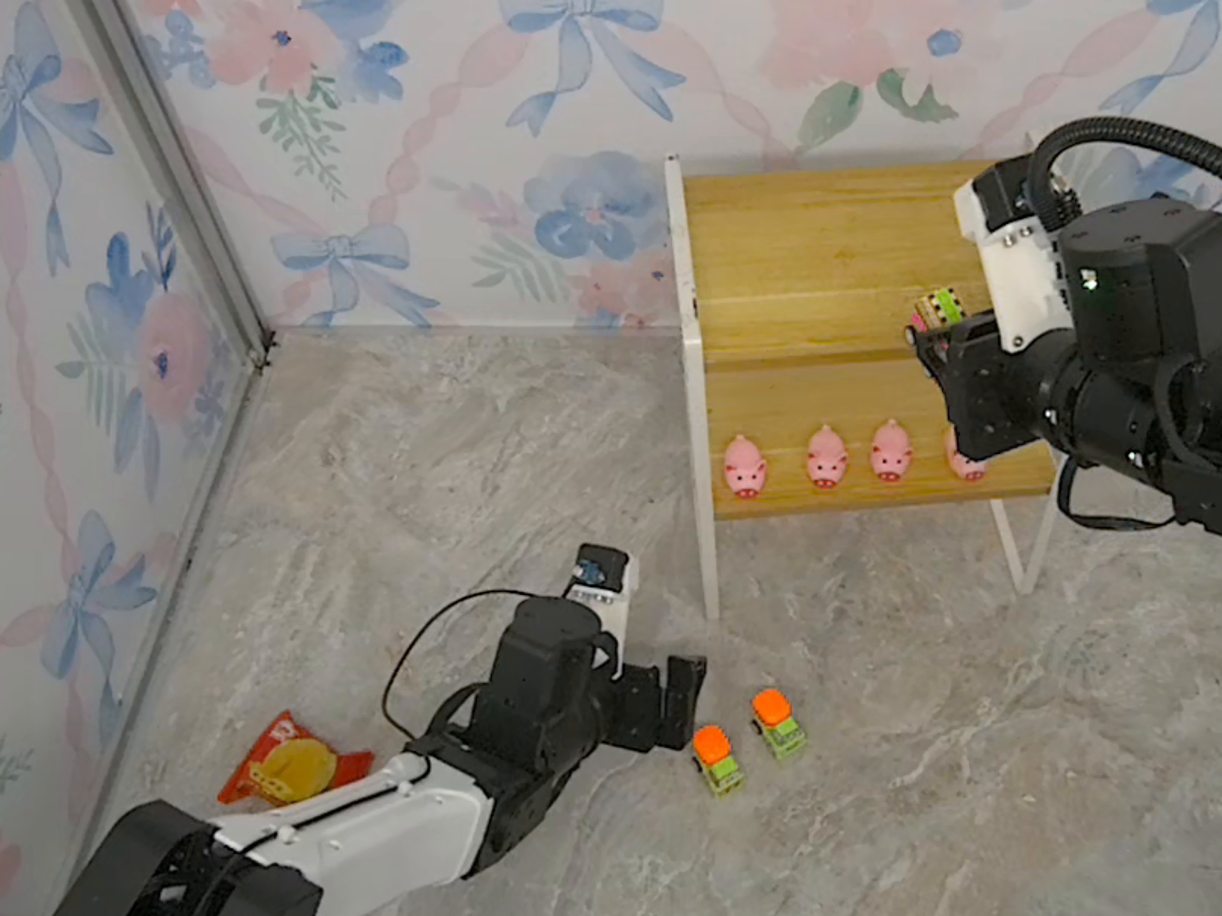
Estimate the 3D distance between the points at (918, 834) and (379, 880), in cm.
47.3
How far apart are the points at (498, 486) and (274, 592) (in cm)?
22.3
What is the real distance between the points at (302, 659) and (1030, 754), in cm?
62.7
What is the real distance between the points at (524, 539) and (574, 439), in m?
0.126
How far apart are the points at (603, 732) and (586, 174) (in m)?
0.563
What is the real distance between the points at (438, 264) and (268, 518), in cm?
31.4
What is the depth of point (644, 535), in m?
1.066
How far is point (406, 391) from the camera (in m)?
1.177
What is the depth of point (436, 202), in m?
1.128
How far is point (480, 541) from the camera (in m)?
1.062
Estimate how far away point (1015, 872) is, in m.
0.870
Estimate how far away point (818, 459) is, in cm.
88.9
